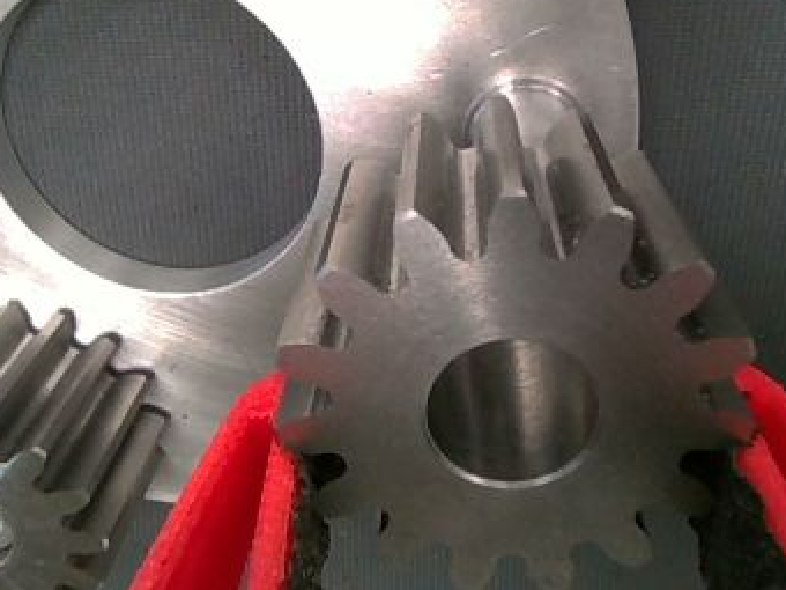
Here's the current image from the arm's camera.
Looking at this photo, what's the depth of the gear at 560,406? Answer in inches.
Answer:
Around 3.2in.
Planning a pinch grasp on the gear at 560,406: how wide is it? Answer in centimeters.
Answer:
Around 3.6cm.
